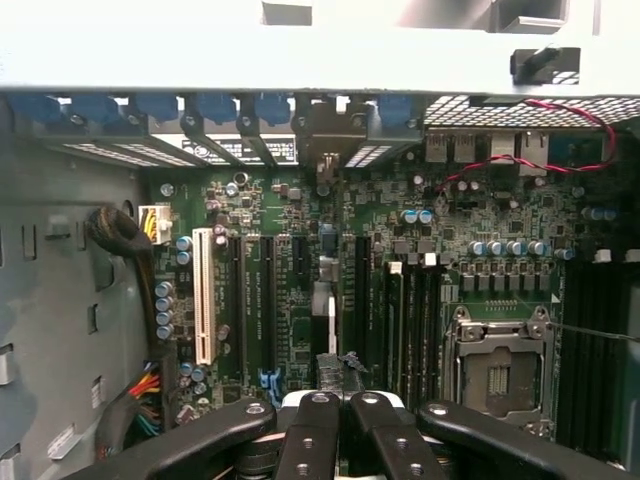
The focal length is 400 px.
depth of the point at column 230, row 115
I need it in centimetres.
14
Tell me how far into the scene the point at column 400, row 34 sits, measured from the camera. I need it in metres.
0.10
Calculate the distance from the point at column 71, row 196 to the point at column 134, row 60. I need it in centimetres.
11
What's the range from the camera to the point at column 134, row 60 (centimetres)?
10
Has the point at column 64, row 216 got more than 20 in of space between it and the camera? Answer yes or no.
No
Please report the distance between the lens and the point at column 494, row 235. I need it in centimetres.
26
